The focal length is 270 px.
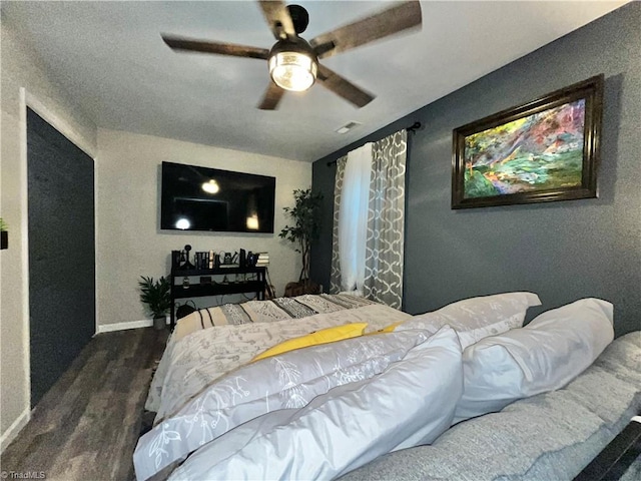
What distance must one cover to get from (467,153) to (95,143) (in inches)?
155

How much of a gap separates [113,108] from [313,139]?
6.97 ft

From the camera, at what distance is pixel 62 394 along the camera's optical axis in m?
1.98

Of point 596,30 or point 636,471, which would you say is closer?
point 636,471

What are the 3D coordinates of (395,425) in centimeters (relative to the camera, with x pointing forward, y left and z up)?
(55, -15, -38)

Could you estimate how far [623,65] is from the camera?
1422 mm

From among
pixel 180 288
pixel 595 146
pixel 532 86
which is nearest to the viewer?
pixel 595 146

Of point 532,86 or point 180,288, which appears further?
point 180,288

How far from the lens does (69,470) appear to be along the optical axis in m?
1.36

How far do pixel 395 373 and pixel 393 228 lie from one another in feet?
7.49

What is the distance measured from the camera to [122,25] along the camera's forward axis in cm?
159

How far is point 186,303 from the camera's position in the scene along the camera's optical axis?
3666mm

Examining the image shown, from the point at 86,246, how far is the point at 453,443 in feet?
11.8

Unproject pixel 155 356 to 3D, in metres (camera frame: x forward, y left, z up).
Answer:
(2.64, 1.64, -1.15)

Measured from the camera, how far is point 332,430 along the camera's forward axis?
0.51 metres

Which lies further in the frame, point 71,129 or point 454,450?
point 71,129

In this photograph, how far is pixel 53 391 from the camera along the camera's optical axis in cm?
201

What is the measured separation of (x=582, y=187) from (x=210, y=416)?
214 centimetres

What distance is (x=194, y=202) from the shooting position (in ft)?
11.8

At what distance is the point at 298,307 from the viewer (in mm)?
2100

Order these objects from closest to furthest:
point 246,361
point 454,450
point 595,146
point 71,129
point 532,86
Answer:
1. point 454,450
2. point 246,361
3. point 595,146
4. point 532,86
5. point 71,129

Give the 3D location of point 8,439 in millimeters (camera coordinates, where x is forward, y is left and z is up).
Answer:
(1504, 1765, -1125)

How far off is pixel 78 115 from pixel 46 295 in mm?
1758
